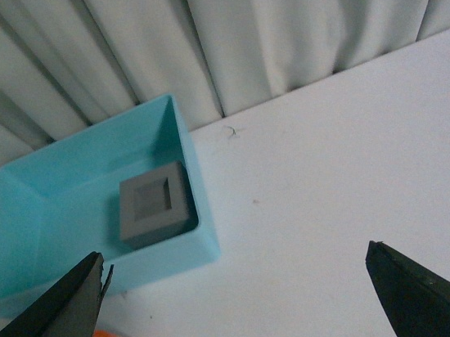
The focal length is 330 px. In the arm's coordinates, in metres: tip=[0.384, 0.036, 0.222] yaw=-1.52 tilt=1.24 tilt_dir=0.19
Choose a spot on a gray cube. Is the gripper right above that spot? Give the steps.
Gray cube: at (157, 204)
Spot straight below the gripper: below the image
Gap right in the image ≈ -0.137 m
Gap up in the image ≈ 0.190 m
Image right, in the arm's axes = (cos(yaw), sin(yaw)) = (cos(-1.52), sin(-1.52)) = (0.051, -0.999)
Image up, in the arm's axes = (-sin(yaw), cos(yaw)) = (0.999, 0.051)
Move = gap right × image right + gap up × image up = -0.137 × (0.051, -0.999) + 0.190 × (0.999, 0.051) = (0.183, 0.147) m
Goal = tip + move = (0.384, 0.036) + (0.183, 0.147) = (0.567, 0.183) m
Length of the move = √(0.183² + 0.147²) = 0.235 m
Lined up (within 0.02 m)? 0.235 ≥ 0.02, so no
